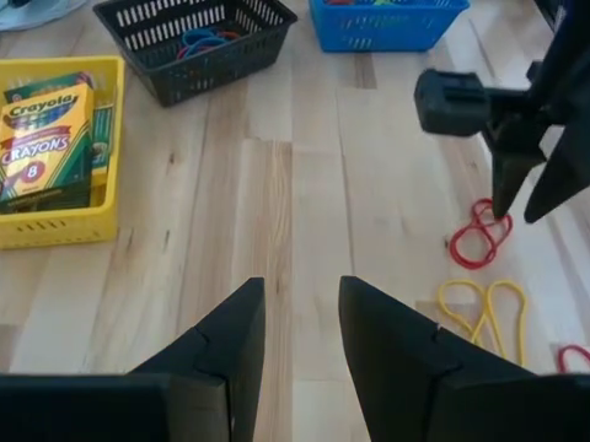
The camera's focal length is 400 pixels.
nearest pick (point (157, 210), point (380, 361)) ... point (380, 361)
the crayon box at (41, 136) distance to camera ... 10.8 in
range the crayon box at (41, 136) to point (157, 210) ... 3.8 in
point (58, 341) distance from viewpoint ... 9.6 in
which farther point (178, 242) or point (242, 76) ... point (242, 76)
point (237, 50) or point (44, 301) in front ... point (44, 301)
